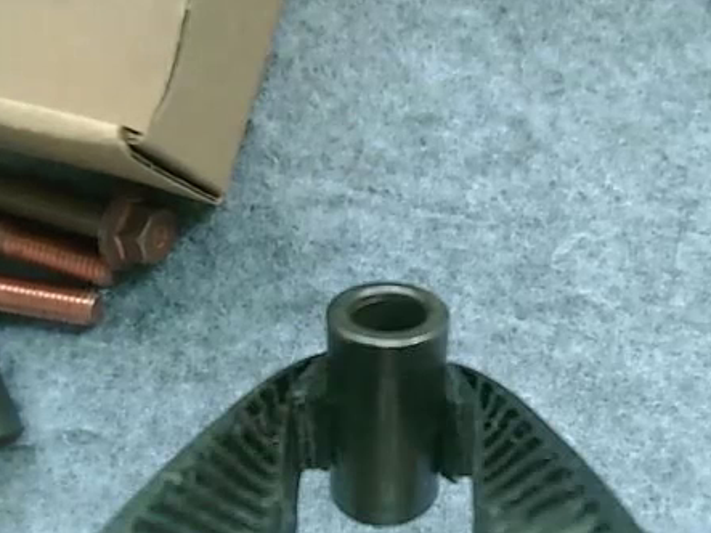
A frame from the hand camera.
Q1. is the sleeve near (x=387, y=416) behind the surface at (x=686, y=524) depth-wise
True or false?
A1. False.

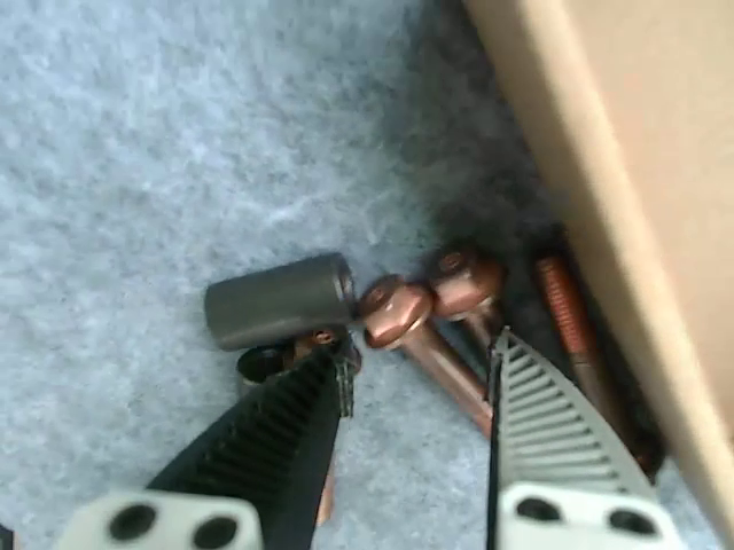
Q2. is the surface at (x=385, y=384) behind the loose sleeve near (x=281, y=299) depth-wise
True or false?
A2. True.

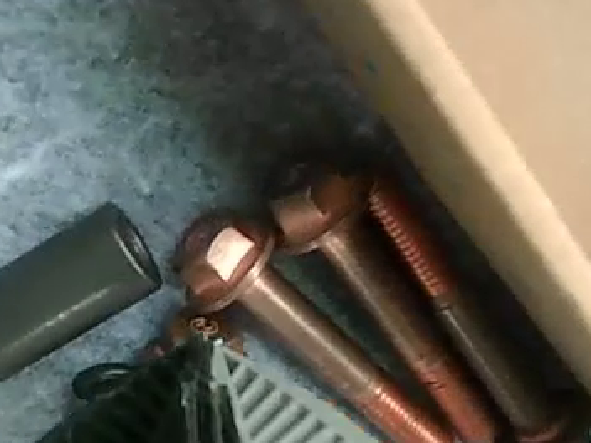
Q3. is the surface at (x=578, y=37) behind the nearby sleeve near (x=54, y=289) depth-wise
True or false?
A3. True.

